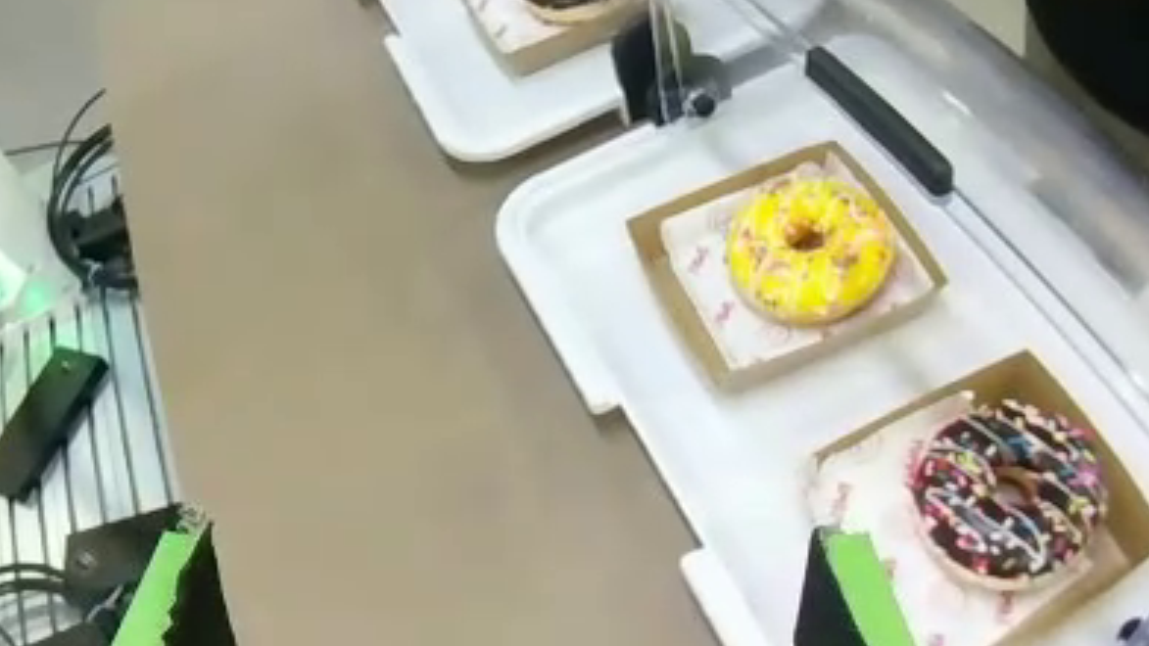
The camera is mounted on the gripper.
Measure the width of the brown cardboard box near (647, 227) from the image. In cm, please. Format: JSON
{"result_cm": 14.7}
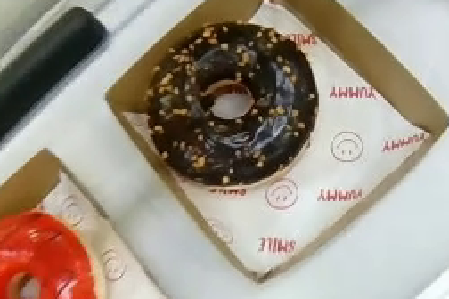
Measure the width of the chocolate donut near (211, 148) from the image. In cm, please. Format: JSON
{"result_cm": 8.9}
